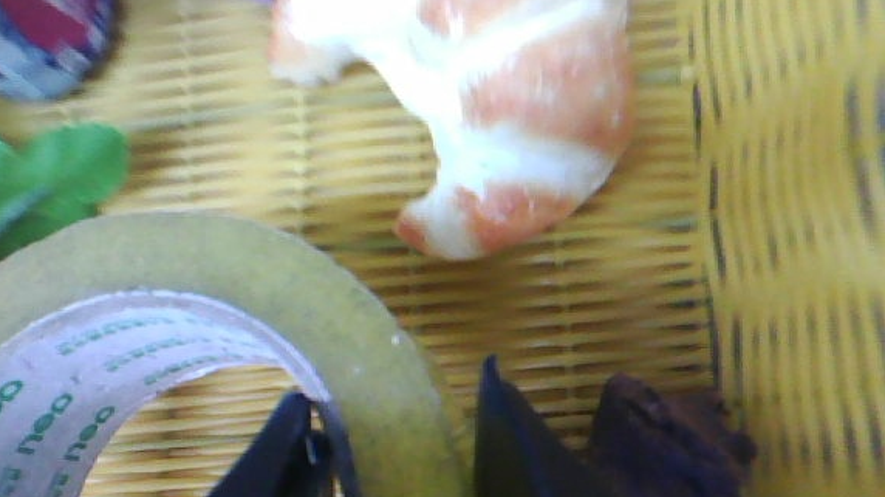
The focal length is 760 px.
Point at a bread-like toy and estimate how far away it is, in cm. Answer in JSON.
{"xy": [483, 58], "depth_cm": 17.7}
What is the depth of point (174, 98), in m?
0.232
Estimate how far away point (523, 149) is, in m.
0.178
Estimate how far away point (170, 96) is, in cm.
23.2
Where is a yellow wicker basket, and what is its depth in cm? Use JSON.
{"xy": [796, 195], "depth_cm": 17.5}
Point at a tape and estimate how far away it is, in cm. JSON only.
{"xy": [407, 380], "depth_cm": 10.8}
